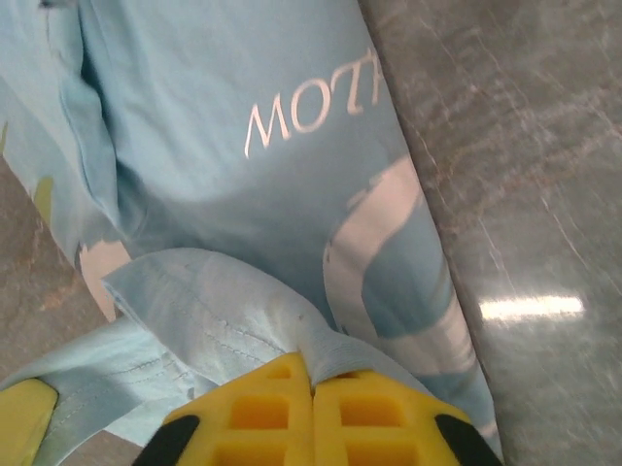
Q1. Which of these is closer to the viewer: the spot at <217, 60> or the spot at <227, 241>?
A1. The spot at <217, 60>.

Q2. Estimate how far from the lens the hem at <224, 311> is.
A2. 14 centimeters.

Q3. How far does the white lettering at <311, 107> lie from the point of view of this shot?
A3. 13 centimeters.

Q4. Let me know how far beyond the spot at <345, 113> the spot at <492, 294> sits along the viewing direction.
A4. 3 centimeters.

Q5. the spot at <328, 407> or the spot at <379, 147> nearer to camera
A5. The spot at <328, 407>.

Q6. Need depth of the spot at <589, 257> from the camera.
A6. 13 centimeters.

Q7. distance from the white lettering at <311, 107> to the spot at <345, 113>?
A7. 1 centimeter.

